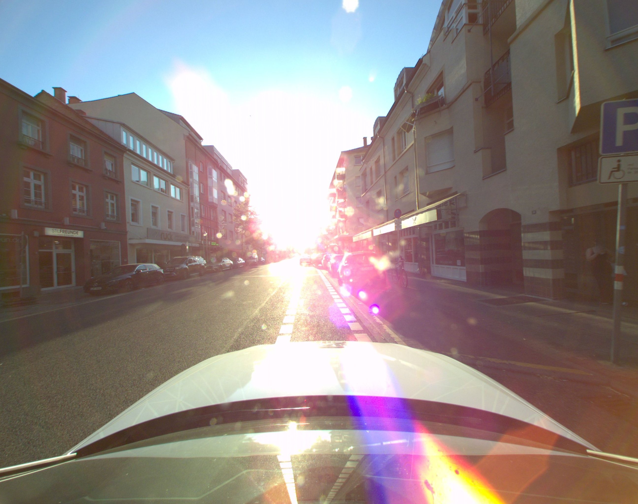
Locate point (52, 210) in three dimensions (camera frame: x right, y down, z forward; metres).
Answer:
(-14.62, -2.17, 12.89)

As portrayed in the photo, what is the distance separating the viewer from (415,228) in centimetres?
1371

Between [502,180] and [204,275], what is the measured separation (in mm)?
22358

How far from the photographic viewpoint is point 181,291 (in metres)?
11.0

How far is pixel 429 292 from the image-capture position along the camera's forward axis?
834cm

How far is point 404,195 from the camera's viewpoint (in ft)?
50.0

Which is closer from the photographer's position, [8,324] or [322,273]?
[8,324]

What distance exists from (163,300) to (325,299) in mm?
5980

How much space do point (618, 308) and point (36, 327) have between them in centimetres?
1318

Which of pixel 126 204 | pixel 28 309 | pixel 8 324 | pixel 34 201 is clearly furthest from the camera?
pixel 126 204

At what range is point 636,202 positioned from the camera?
5572 millimetres

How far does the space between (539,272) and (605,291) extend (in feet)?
4.04

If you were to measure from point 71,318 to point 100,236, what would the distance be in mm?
12516

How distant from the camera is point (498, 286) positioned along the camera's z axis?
8.57 meters

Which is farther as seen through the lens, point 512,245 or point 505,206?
point 512,245

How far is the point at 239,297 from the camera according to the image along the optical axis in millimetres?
8811

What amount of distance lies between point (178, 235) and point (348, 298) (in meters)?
21.3

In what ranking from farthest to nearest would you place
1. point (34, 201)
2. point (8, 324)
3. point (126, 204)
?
point (126, 204) > point (34, 201) > point (8, 324)

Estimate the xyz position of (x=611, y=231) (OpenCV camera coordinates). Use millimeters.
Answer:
(7340, -471, 6081)

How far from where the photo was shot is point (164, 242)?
20755 millimetres

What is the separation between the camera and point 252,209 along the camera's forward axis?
37.6 metres

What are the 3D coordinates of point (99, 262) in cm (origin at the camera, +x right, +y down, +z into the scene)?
(-1575, 86, 1678)

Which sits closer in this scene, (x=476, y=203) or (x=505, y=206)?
(x=505, y=206)
